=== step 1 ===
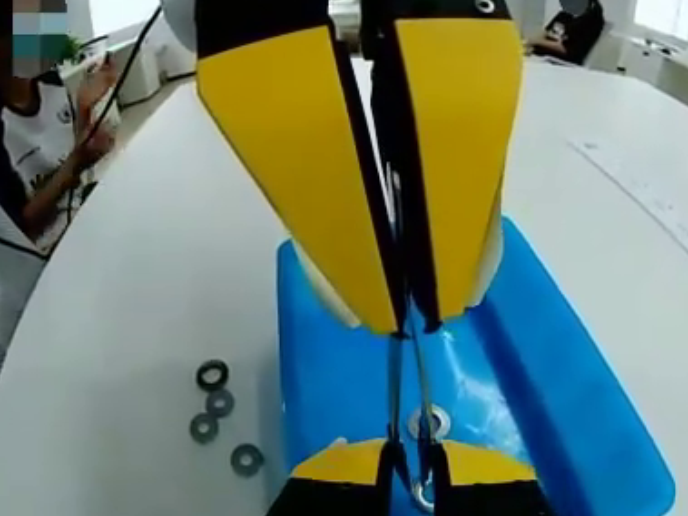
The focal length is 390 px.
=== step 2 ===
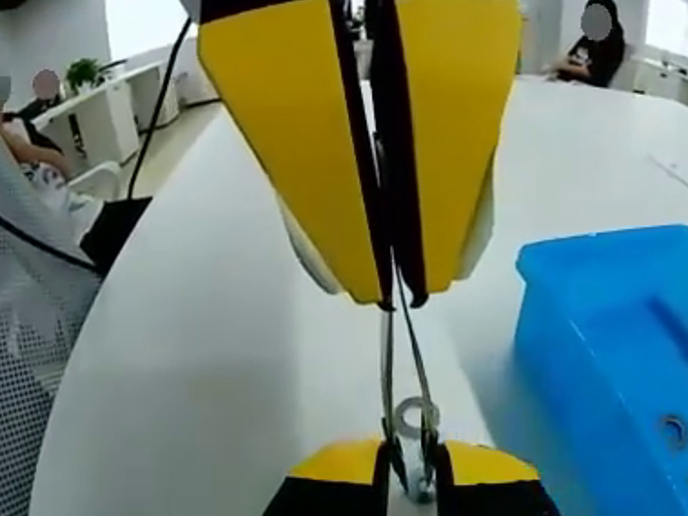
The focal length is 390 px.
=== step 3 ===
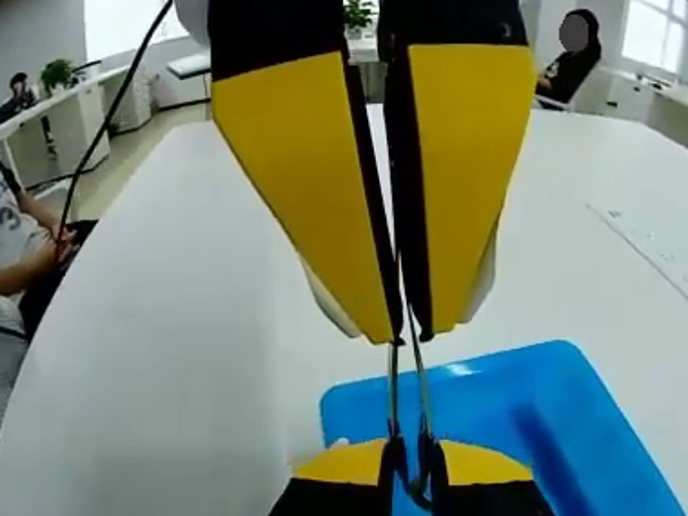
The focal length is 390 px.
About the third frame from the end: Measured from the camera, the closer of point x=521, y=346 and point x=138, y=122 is point x=521, y=346.
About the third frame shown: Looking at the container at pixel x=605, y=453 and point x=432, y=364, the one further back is point x=432, y=364.
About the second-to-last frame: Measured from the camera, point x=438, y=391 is 6.1 in away.
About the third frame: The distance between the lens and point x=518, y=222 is 13.7 in.
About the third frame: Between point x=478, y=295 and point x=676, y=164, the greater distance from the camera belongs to point x=676, y=164.
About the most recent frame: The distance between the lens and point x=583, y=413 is 5.5 in.
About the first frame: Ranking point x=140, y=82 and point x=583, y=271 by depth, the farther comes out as point x=140, y=82.
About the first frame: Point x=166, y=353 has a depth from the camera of 8.1 in.
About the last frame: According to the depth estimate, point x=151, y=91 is 154.1 in from the camera.
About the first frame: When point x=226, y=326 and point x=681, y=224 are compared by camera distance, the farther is point x=681, y=224.
